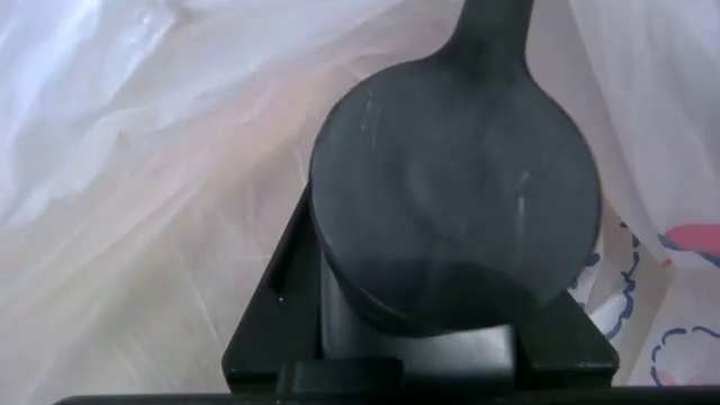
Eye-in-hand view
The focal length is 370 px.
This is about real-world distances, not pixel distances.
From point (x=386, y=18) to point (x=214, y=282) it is 6 inches.
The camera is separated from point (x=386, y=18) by 8 inches.
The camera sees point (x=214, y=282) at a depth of 6 inches.
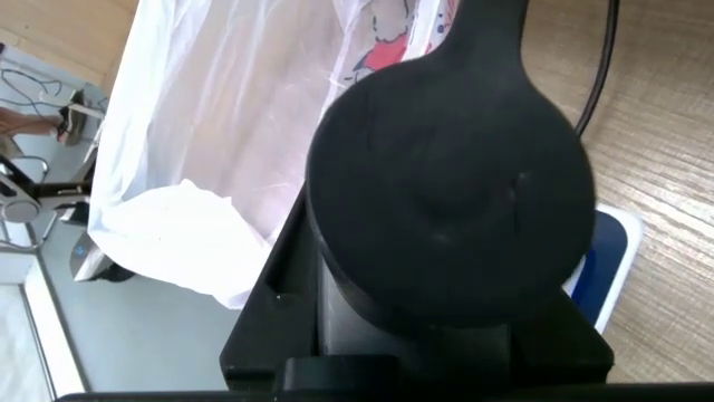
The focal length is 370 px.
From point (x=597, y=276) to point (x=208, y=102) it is 13 inches.
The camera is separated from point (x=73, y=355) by 81 inches.
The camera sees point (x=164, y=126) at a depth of 12 inches.
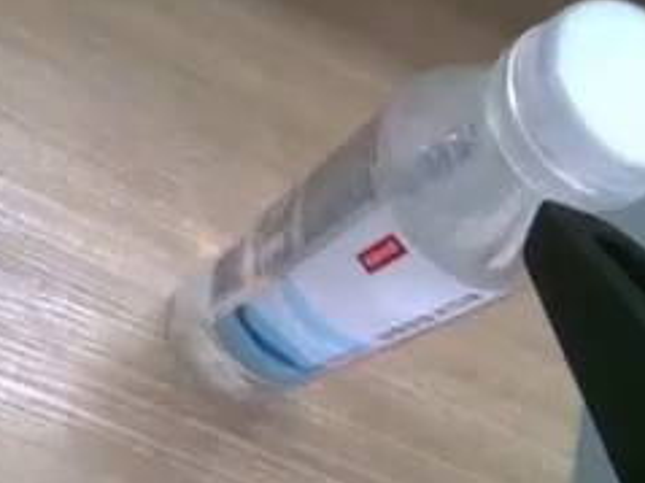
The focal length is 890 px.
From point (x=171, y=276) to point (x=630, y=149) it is 8 inches.
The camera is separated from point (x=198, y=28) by 16 inches.
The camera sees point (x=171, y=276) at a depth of 14 inches.
